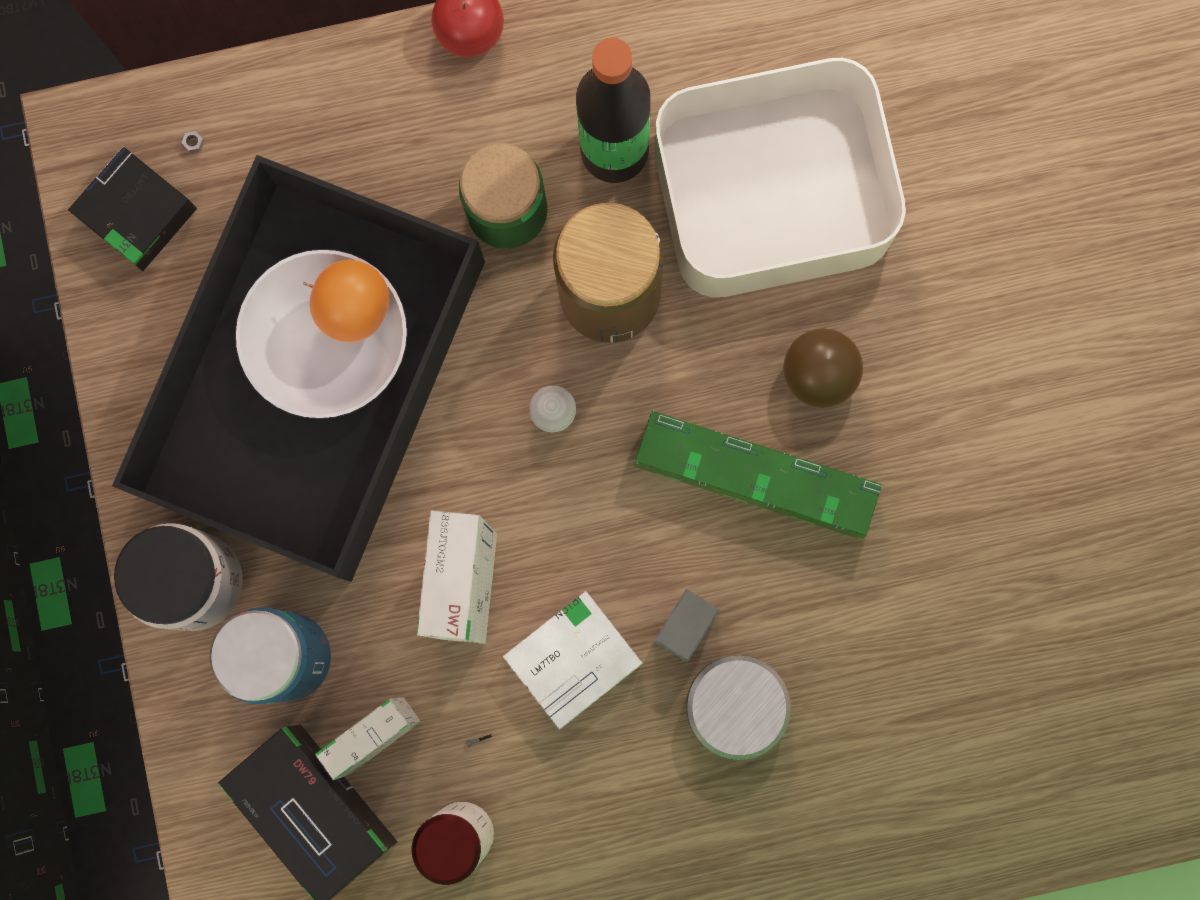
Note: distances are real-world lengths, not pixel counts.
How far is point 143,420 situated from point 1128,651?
842 mm

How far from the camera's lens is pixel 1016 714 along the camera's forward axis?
145.0 cm

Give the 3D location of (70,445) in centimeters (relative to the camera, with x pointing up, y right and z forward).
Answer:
(0.6, -69.3, 226.4)

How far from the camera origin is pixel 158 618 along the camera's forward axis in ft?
4.493

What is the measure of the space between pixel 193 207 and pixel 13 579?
2.912ft

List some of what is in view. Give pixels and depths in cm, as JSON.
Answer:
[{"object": "jar", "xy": [608, 272], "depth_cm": 135.0}, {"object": "ball", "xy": [552, 408], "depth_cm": 145.0}]

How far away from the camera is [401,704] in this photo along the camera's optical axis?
141.7 centimetres

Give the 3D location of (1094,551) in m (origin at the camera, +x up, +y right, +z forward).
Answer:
(-0.086, 0.419, 1.467)

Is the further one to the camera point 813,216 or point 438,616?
point 813,216

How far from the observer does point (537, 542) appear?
147.6 centimetres

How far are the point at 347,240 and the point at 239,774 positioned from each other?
0.465 metres

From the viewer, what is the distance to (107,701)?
2220 millimetres

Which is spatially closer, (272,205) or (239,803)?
(239,803)

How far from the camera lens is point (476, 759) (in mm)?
1453

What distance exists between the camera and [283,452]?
1.486 meters

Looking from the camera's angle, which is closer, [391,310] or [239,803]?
[239,803]

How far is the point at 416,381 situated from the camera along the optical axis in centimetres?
141.9

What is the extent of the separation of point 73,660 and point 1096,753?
1.344m
